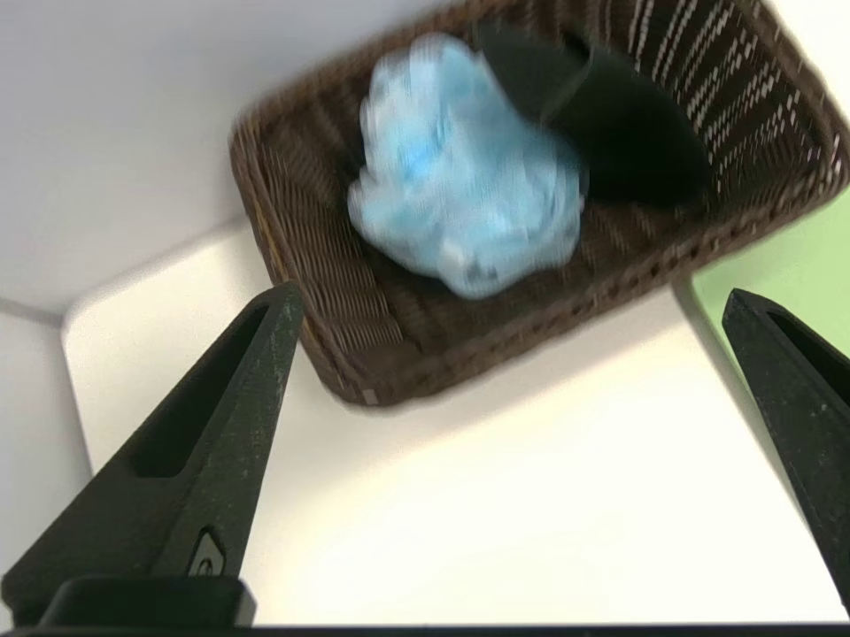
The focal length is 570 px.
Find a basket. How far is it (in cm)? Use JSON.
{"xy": [398, 339], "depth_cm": 38.0}
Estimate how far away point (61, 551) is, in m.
0.063
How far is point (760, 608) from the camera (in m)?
0.325
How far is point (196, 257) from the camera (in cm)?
44.3
